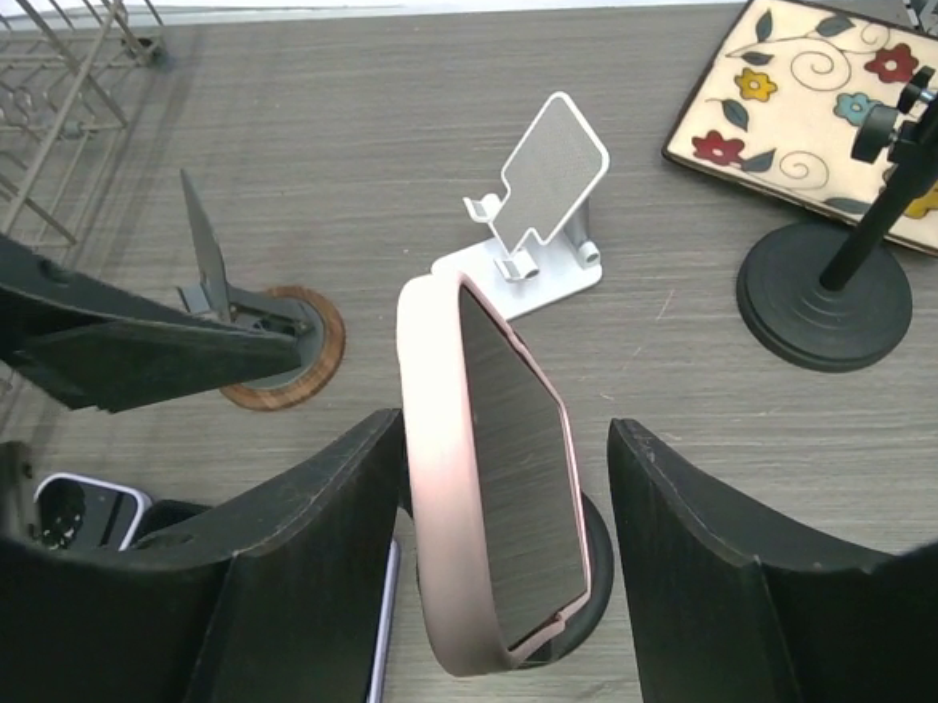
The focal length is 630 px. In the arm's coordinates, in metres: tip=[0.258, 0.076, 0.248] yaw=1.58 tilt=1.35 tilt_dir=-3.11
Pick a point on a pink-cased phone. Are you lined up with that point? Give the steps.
Pink-cased phone: pixel (456, 593)
Where the gripper would land if lowered vertically: (503, 432)
Gap right in the image: about -0.004 m
Gap up in the image: about -0.039 m
Image right, in the arm's axes = (cos(yaw), sin(yaw)) = (cos(1.58), sin(1.58)) = (-0.009, 1.000)
Image up, in the arm's axes = (-sin(yaw), cos(yaw)) = (-1.000, -0.009)
Move = gap right * image right + gap up * image up = -0.004 * (-0.009, 1.000) + (-0.039) * (-1.000, -0.009) = (0.039, -0.004) m
Target = tip + move = (0.258, 0.076) + (0.039, -0.004) = (0.297, 0.072) m
Distance to move = sqrt(0.039^2 + (-0.004)^2) = 0.039 m
Lined up (within 0.02 m)? 0.039 >= 0.02, so no
